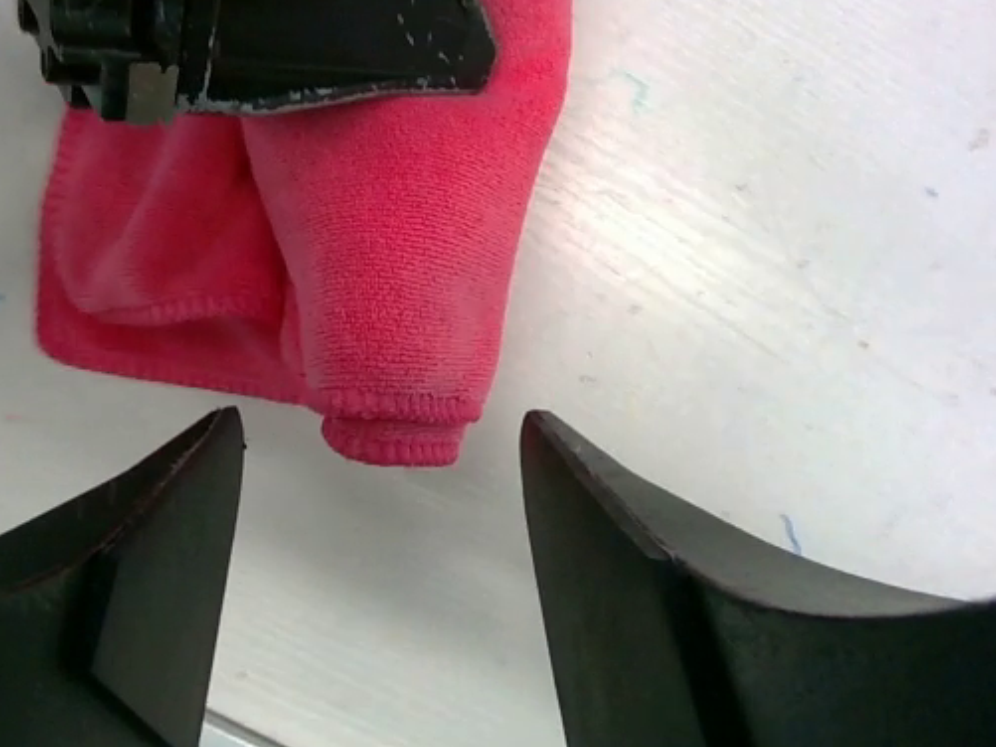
Operator: Please report the left/right offset of the pink towel at pixel (317, 259) from the gripper.
Robot: Left by 1.4 centimeters.
Operator: How far ahead of the fingertips is the pink towel at pixel (317, 259), measured along the gripper's pointing direction?
Robot: 3.8 centimeters.
